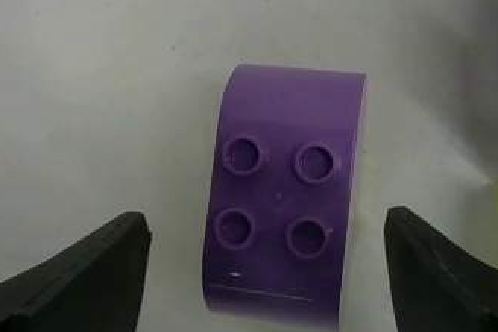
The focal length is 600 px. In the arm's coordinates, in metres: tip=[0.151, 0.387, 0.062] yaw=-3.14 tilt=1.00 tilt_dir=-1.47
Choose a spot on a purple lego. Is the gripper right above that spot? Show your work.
Purple lego: at (289, 119)
Where the gripper would land: (265, 222)
Error right in the picture ≈ 0.009 m
Error up in the picture ≈ 0.022 m
Picture right, in the arm's axes = (cos(yaw), sin(yaw)) = (cos(-3.14), sin(-3.14)) = (-1.000, -0.002)
Picture up, in the arm's axes = (-sin(yaw), cos(yaw)) = (0.002, -1.000)
Move = error right × picture right + error up × picture up = 0.009 × (-1.000, -0.002) + 0.022 × (0.002, -1.000) = (-0.009, -0.022) m
New position = tip + move = (0.151, 0.387) + (-0.009, -0.022) = (0.142, 0.365) m
Length of the move = √((-0.009)² + (-0.022)²) = 0.024 m
Lined up (within 0.02 m)? 0.024 ≥ 0.02, so no
